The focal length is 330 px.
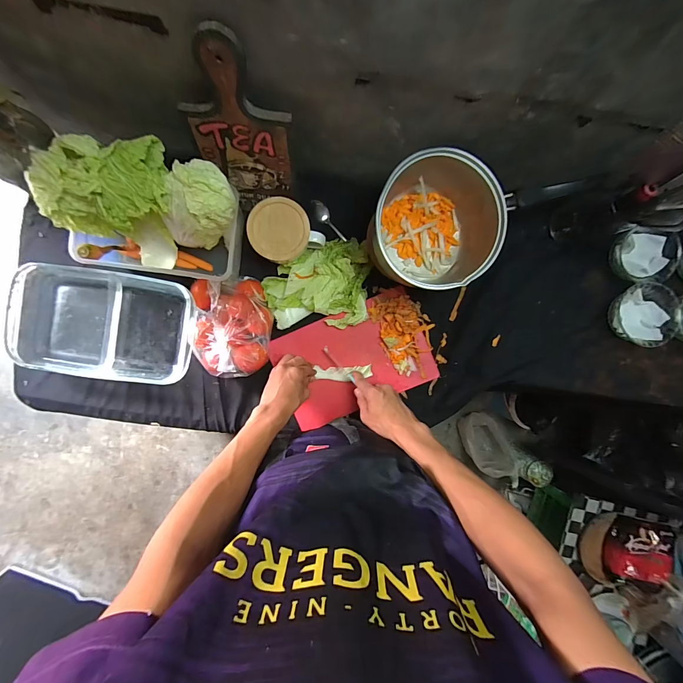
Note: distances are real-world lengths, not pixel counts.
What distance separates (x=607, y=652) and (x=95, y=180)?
688 millimetres

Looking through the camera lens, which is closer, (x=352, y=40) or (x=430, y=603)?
(x=430, y=603)

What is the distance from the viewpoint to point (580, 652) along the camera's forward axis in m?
0.261

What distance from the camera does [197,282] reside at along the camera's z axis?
0.571 m

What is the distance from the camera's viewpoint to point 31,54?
0.393m

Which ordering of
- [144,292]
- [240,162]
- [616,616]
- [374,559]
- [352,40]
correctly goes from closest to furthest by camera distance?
[374,559] < [352,40] < [240,162] < [144,292] < [616,616]

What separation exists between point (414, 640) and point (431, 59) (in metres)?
0.520

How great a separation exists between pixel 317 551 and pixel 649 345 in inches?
25.19

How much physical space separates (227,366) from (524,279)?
1.795ft

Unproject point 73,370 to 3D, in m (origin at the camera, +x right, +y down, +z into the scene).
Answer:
(-0.468, 0.051, 0.581)

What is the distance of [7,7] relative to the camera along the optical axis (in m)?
0.337

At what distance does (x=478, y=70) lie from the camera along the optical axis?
35.6 cm

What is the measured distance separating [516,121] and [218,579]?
0.592 metres

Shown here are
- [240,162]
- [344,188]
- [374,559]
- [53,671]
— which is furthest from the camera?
[344,188]

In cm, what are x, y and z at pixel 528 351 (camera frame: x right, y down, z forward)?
(33.9, 1.8, 60.5)

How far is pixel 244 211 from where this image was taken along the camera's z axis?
568mm

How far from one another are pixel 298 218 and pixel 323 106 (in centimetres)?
15.4

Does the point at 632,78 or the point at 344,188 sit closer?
the point at 632,78

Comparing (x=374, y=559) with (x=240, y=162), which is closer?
(x=374, y=559)

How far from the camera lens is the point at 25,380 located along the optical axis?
575 mm

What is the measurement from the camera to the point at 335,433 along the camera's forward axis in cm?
48.7

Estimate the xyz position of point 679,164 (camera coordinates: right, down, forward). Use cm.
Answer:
(40.5, -21.2, 39.9)

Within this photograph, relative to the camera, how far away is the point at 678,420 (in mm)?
796
